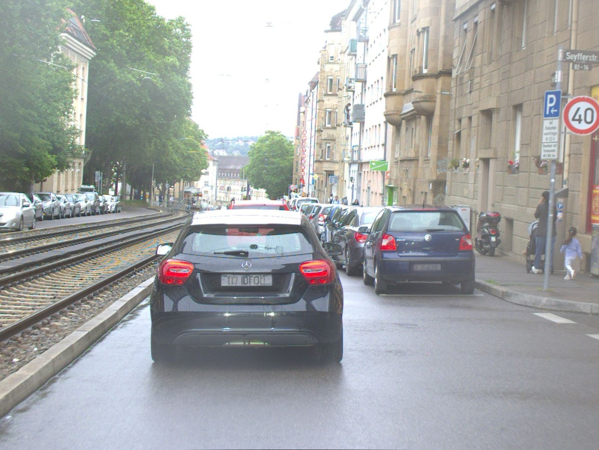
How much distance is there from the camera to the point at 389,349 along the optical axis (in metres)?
13.4

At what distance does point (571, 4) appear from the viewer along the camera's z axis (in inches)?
1157

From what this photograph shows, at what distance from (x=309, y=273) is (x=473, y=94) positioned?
3321cm

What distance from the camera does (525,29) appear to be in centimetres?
3486

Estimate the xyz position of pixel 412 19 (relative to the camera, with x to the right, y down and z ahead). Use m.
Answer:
(5.50, -9.90, 62.31)

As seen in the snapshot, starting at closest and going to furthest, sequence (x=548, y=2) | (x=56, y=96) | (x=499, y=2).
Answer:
(x=548, y=2)
(x=499, y=2)
(x=56, y=96)

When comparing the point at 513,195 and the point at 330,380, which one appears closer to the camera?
the point at 330,380

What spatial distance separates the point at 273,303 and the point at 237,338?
43cm

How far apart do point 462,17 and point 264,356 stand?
1546 inches

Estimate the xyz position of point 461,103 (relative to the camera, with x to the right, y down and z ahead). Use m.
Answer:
(6.19, -4.59, 48.98)

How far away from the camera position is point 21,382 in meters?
9.46

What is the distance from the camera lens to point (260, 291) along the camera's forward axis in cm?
1103

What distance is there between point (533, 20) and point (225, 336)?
25.4 meters

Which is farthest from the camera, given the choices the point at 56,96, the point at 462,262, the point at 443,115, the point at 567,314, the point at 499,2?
the point at 56,96

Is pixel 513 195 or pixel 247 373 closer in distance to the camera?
pixel 247 373

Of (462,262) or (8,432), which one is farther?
(462,262)

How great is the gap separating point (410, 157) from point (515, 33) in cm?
2379

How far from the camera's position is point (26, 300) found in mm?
19045

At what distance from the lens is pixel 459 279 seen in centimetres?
2051

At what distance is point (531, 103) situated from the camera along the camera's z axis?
1323 inches

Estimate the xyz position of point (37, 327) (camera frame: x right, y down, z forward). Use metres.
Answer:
(-2.93, 1.14, 14.34)

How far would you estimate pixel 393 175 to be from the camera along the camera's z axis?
239 feet

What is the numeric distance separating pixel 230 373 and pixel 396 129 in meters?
62.2
